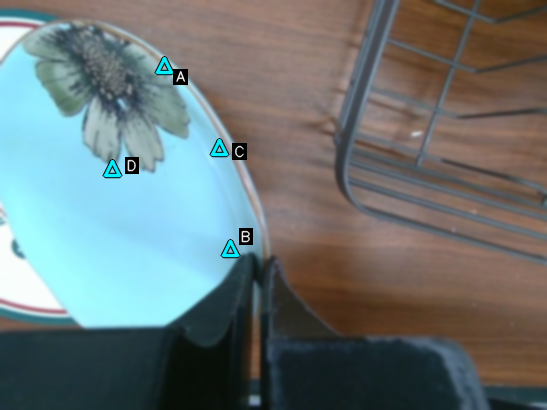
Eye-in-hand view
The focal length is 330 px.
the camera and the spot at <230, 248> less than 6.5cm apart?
Nope.

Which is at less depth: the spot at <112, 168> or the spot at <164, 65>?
spot at <164, 65>

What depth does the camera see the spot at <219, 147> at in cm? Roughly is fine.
14

